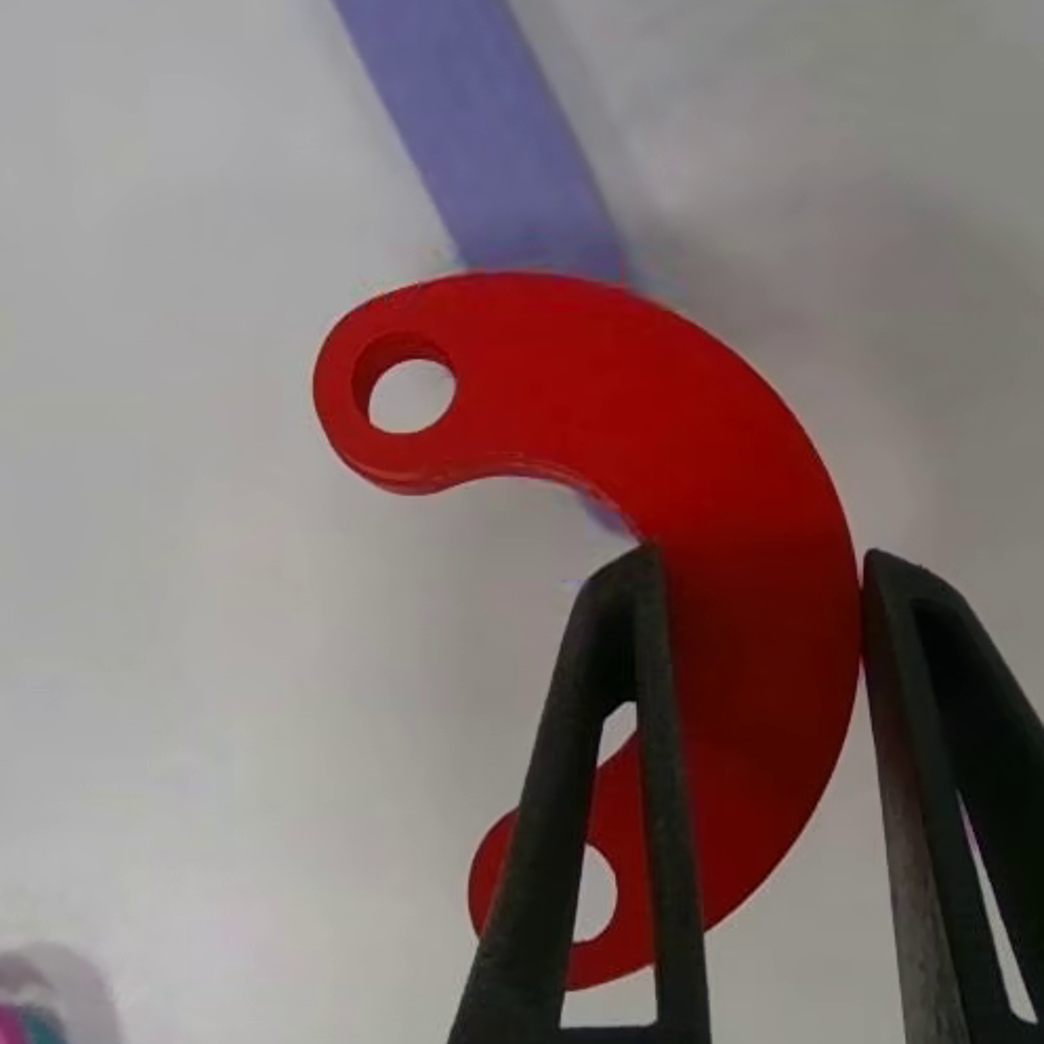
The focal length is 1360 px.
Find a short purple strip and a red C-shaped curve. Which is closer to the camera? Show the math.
Short purple strip: at (465, 95), depth ≈ 16.0 cm
Red C-shaped curve: at (687, 540), depth ≈ 13.0 cm
Comparison: 13.0 < 16.0
Answer: red C-shaped curve
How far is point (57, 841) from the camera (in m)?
0.184
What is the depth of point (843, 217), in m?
0.162
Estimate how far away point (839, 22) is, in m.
0.161
